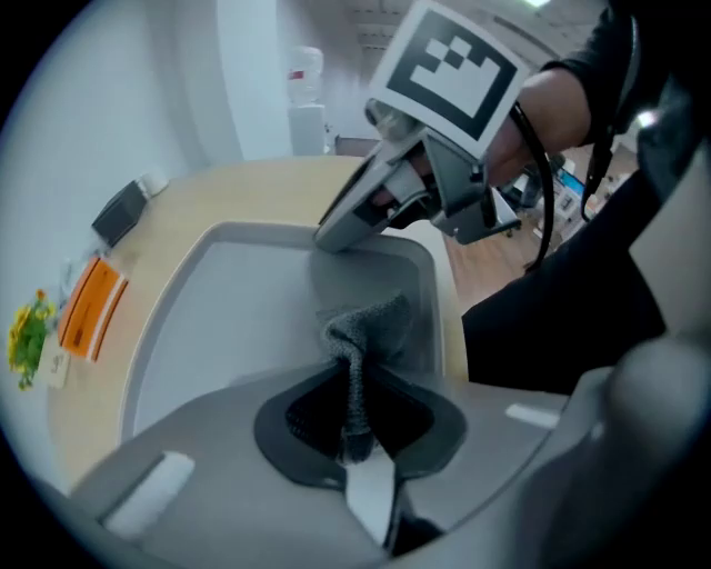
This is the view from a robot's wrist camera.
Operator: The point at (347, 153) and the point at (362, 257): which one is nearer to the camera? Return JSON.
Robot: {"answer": "point at (362, 257)"}
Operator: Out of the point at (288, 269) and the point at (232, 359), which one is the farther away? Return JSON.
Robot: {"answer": "point at (288, 269)"}
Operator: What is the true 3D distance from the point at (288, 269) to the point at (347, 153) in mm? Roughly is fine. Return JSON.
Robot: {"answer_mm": 3223}
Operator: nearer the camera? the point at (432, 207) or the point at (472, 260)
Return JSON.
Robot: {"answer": "point at (432, 207)"}
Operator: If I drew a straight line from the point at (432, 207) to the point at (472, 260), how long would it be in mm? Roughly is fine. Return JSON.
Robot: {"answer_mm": 1546}
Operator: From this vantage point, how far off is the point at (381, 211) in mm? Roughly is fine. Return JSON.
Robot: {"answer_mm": 112}
